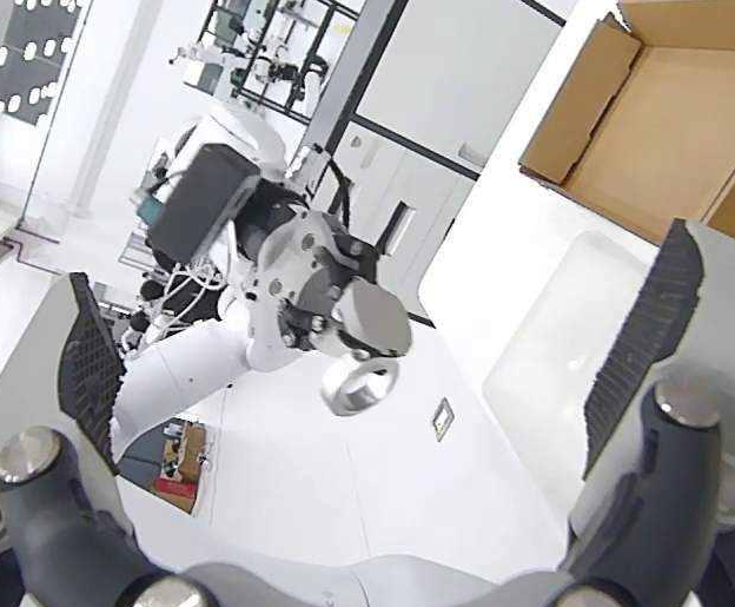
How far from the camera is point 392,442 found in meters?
2.987

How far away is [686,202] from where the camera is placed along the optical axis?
1.748ft

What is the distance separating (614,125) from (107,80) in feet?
19.659

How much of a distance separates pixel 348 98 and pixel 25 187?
19.455 feet

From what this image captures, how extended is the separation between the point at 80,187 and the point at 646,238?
6282mm

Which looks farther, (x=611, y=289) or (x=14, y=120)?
(x=14, y=120)

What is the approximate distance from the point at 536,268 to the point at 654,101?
250mm

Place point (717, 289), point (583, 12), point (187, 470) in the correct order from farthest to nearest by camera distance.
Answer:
1. point (187, 470)
2. point (583, 12)
3. point (717, 289)

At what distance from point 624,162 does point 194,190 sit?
52.1cm

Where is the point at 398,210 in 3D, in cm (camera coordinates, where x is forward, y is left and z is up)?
(120.0, -4.9, 19.7)

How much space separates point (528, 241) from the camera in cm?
77.8

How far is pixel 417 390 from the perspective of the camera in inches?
117.25

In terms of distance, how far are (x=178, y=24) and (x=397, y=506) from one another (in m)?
5.030

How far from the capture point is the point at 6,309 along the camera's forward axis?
5.834m

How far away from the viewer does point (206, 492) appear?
4.801 meters

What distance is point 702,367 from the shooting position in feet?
0.262

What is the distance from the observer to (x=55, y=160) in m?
5.702

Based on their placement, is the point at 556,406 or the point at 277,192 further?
the point at 556,406

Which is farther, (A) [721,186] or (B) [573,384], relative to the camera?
(B) [573,384]

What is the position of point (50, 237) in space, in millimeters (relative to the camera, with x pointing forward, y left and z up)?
(5943, 3387, 687)

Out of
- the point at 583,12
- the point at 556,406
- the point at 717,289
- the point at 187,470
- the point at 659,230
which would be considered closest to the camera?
the point at 717,289

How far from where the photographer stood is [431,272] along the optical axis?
3.531 ft

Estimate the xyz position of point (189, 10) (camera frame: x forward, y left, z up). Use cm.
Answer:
(537.3, 184.5, 290.6)
